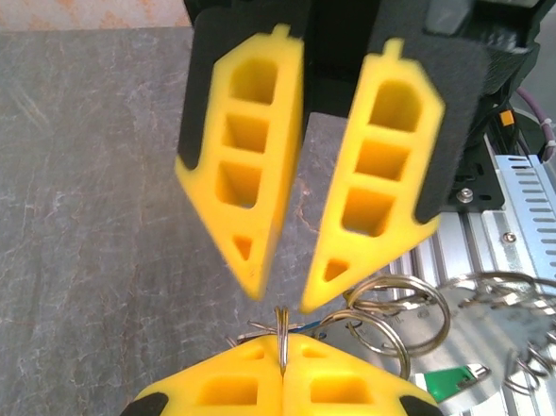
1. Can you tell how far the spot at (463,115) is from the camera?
0.081 m
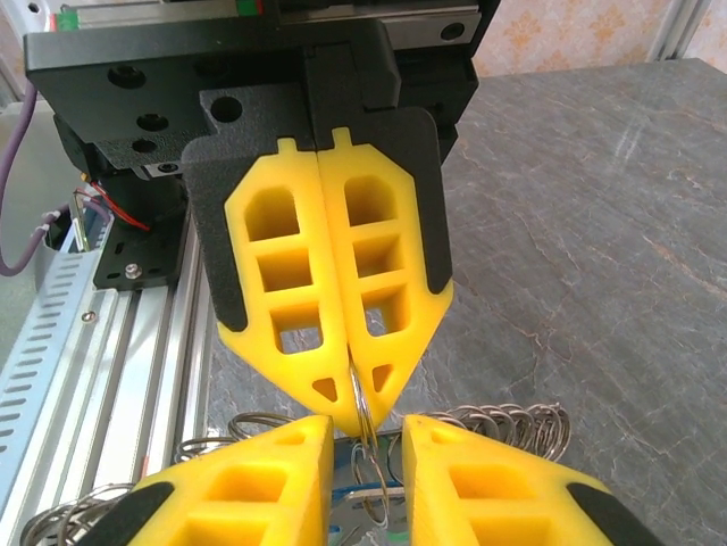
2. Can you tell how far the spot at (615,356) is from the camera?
0.320 m
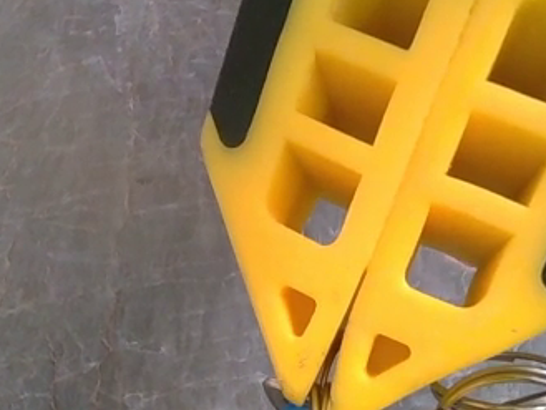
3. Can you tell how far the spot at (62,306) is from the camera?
0.309 m
